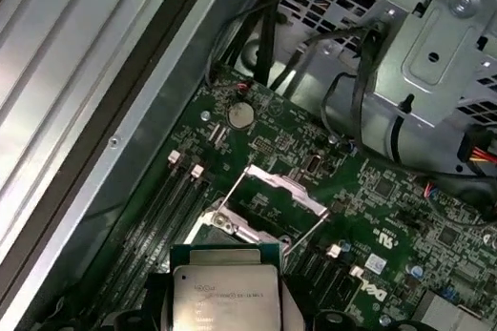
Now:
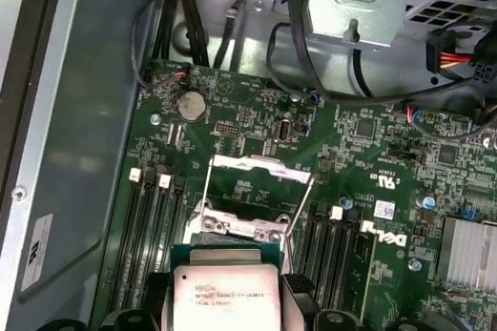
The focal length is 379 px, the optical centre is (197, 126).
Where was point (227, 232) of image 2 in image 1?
[234, 233]
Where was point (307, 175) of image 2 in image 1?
[323, 208]
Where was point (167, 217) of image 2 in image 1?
[186, 203]
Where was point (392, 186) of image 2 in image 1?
[389, 246]
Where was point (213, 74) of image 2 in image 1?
[268, 95]
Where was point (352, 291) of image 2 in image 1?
hidden
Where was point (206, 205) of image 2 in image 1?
[224, 204]
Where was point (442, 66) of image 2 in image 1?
[471, 158]
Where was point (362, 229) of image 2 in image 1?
[352, 273]
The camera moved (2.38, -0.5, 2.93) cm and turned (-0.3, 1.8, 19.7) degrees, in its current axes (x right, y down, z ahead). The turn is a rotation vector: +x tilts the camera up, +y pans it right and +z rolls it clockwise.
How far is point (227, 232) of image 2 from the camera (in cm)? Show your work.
In image 1: (234, 233)
Lens distortion: small
Without the rotation = (234, 233) rotated by (0.3, -1.8, -19.7) degrees = (256, 214)
Disparity in x = 256 - 227 = 29 px
Pixels from centre = 256 - 197 = 59 px
Depth = (focal length * move right - pixels from centre * move ahead) / disparity = (379 * 2.38 - 59 * 2.93) / 29 = (902.02 - 172.87) / 29 = 729.15 / 29 = 25.1 cm
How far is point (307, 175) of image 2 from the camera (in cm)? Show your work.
In image 1: (323, 208)
Lens distortion: small
Without the rotation = (323, 208) rotated by (0.3, -1.8, -19.7) degrees = (330, 160)
Disparity in x = 330 - 307 = 23 px
Pixels from centre = 330 - 197 = 133 px
Depth = (focal length * move right - pixels from centre * move ahead) / disparity = (379 * 2.38 - 133 * 2.93) / 23 = (902.02 - 389.69) / 23 = 512.33 / 23 = 22.3 cm
